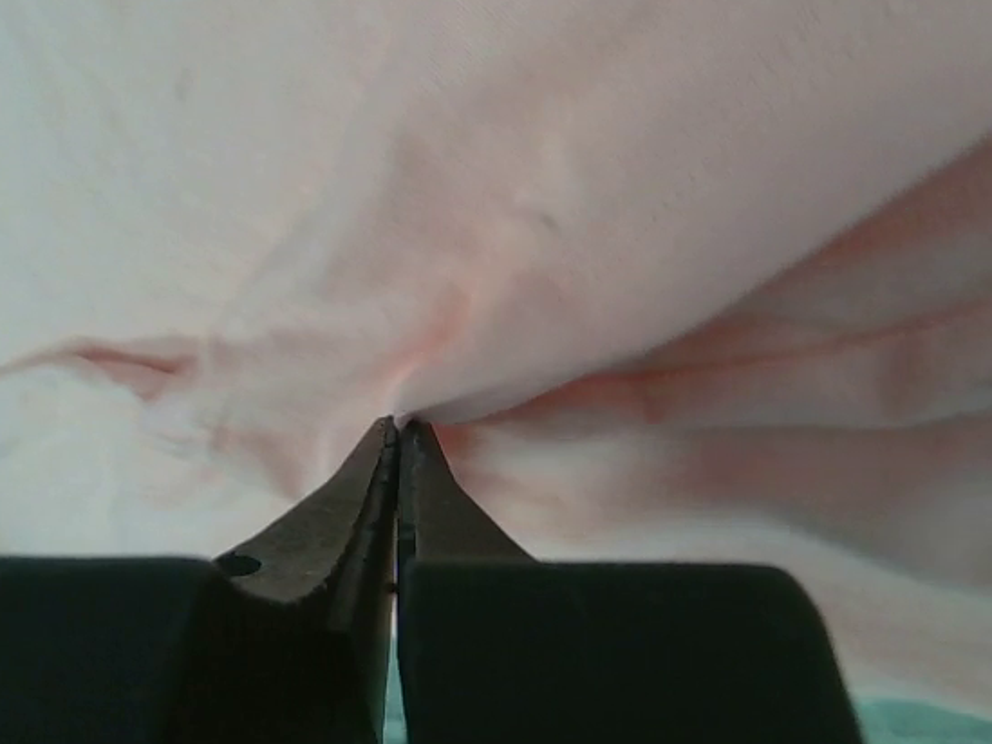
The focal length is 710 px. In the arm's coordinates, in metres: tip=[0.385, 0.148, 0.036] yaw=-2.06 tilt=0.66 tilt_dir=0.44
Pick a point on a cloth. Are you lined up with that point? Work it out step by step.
Cloth: at (617, 199)
Spot straight below the gripper: (443, 400)
Gap right in the image: about 0.031 m
Gap up in the image: about 0.050 m
Image right, in the arm's axes = (cos(yaw), sin(yaw)) = (cos(-2.06), sin(-2.06)) = (-0.470, -0.883)
Image up, in the arm's axes = (-sin(yaw), cos(yaw)) = (0.883, -0.470)
Move = gap right * image right + gap up * image up = 0.031 * (-0.470, -0.883) + 0.050 * (0.883, -0.470) = (0.030, -0.051) m
Goal = tip + move = (0.385, 0.148) + (0.030, -0.051) = (0.415, 0.097) m
Length of the move = sqrt(0.030^2 + (-0.051)^2) = 0.059 m
Lined up (within 0.02 m)? 0.059 >= 0.02, so no
